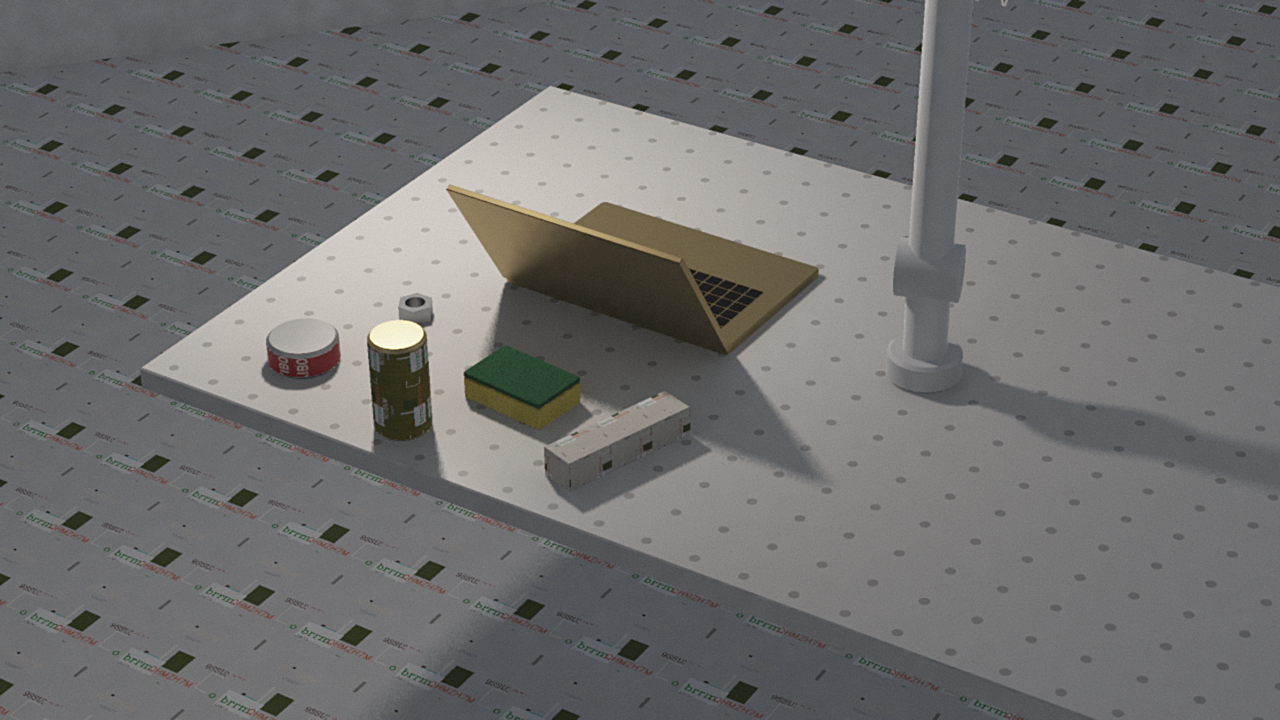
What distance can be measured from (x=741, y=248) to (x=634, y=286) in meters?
0.271

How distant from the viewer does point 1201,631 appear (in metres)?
2.555

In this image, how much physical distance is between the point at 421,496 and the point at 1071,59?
6.823 ft

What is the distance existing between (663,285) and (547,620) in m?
1.182

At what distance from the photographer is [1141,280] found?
10.268ft

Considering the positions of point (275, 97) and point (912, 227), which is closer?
point (912, 227)

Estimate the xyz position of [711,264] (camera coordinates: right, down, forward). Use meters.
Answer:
(0.088, -0.117, 3.152)

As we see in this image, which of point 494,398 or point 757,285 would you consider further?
point 757,285

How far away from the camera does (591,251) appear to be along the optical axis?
2.924 meters

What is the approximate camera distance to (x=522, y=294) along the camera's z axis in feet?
10.237

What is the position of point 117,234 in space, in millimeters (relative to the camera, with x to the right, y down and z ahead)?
(-1021, -245, 5007)

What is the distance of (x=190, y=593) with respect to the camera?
13.250ft

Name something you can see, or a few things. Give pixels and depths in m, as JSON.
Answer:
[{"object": "can", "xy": [400, 380], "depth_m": 2.809}, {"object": "sponge", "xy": [522, 387], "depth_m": 2.881}]

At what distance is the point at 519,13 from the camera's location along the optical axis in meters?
5.844

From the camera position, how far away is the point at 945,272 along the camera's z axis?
2846 mm

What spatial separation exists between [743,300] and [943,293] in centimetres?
30.6

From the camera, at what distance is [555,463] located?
277.1 centimetres

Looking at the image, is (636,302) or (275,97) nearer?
(636,302)
